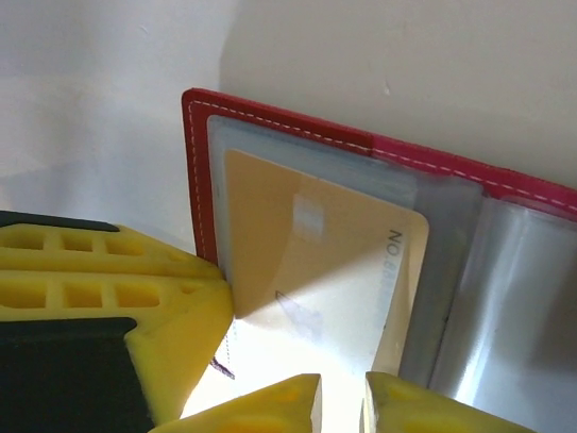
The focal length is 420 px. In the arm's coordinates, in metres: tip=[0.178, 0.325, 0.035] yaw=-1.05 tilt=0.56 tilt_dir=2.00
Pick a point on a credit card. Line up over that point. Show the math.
Credit card: at (308, 266)
Spot straight below the gripper: (364, 370)
Error right in the image ≈ -0.015 m
Error up in the image ≈ 0.024 m
Image right, in the arm's axes = (cos(yaw), sin(yaw)) = (cos(-1.05), sin(-1.05)) = (0.498, -0.867)
Image up, in the arm's axes = (-sin(yaw), cos(yaw)) = (0.867, 0.498)
Move = error right × image right + error up × image up = -0.015 × (0.498, -0.867) + 0.024 × (0.867, 0.498) = (0.013, 0.025) m
Goal = tip + move = (0.178, 0.325) + (0.013, 0.025) = (0.191, 0.350) m
Distance to move = √(0.013² + 0.025²) = 0.028 m
Lined up already (within 0.02 m)? 0.028 ≥ 0.02, so no
